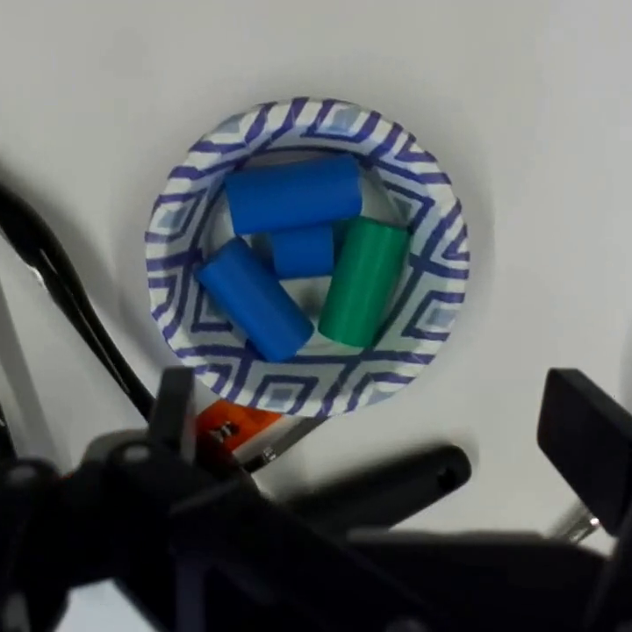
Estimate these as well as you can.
### Tell me if the green cylinder would slide into a 1.6 centimetres opening without touching the sides.
No.

### What is the longest measurement of the green cylinder? A rough figure will do. Write numbers in words.
Six centimetres.

### Need depth of the blue-patterned dish from the camera. A rough figure will do. Write numbers in words.
Thirty-one centimetres.

